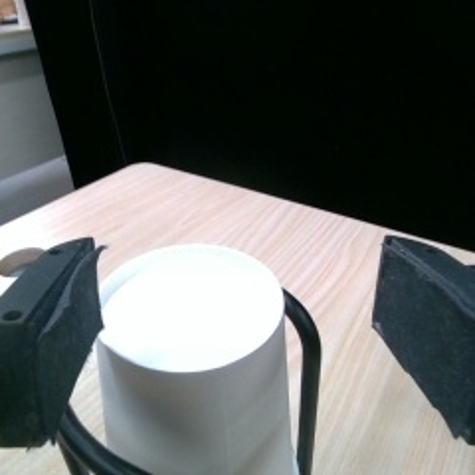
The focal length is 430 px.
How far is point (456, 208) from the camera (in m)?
0.90
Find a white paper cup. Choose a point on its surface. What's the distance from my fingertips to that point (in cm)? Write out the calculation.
Where the fingertips would meet: at (233, 266), depth ≈ 11.4 cm
White paper cup: at (190, 343), depth ≈ 12.2 cm
Ahead = object depth - fingertip depth = 12.2 - 11.4 = 0.8 cm
Right of the fingertips ≈ -1.1 cm
Down from the fingertips ≈ 2.2 cm
Total distance = √(ahead² + right² + down²) = √(0.8² + (-1.1)² + 2.2²) = 2.6 cm
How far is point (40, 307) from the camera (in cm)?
7.3
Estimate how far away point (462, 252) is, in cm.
39.5
